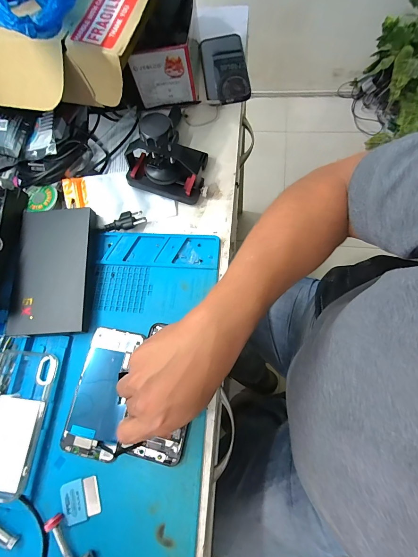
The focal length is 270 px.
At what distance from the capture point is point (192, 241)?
1.281 ft

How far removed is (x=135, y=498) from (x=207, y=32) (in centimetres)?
74.8

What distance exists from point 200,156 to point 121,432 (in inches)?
14.79

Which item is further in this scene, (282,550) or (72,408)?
(282,550)

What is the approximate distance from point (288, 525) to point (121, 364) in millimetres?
363

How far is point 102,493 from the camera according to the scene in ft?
1.00

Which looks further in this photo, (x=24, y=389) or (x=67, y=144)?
(x=67, y=144)

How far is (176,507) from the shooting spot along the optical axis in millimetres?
294

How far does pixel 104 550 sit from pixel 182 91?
62.0 cm

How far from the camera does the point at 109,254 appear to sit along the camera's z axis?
39.8 centimetres

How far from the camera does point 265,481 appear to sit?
462 millimetres

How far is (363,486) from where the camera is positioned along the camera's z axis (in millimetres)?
240

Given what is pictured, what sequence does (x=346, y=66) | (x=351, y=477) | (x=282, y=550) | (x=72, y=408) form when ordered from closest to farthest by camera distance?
(x=351, y=477) < (x=72, y=408) < (x=282, y=550) < (x=346, y=66)

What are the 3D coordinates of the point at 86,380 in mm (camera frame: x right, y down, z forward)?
(-154, 128, 343)

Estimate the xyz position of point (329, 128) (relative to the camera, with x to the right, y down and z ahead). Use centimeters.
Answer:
(57.6, -71.8, 130.7)

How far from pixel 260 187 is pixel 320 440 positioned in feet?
3.86

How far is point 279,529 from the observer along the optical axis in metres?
0.42

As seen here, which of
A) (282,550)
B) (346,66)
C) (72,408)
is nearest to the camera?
(72,408)

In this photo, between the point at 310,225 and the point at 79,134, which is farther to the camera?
the point at 79,134

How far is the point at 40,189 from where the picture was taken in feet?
1.38

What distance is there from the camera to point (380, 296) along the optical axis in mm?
254

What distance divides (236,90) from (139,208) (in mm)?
1515

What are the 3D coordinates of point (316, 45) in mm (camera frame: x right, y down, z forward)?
(489, -1066, 1247)
